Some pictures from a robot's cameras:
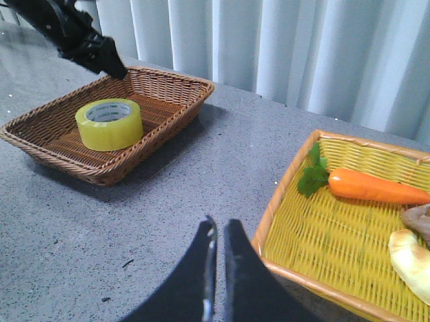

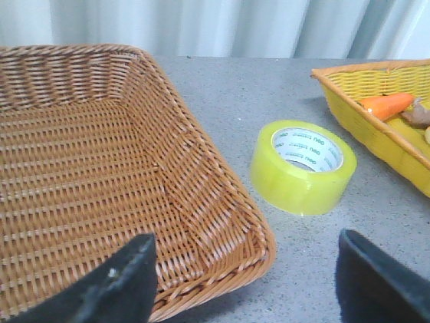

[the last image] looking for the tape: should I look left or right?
right
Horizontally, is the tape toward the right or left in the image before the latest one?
left
